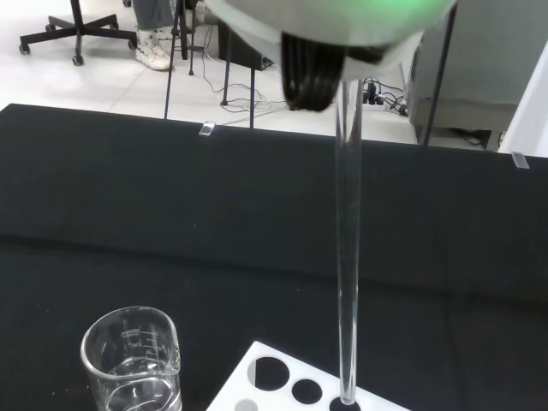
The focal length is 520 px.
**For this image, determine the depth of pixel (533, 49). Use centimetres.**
201.7 cm.

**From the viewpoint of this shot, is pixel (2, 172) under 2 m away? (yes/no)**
Yes.

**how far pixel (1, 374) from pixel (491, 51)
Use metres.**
2.047 m.

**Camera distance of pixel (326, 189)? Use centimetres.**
72.6 cm.

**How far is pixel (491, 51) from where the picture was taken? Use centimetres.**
204.0 cm.

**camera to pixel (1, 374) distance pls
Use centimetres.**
46.8 cm.

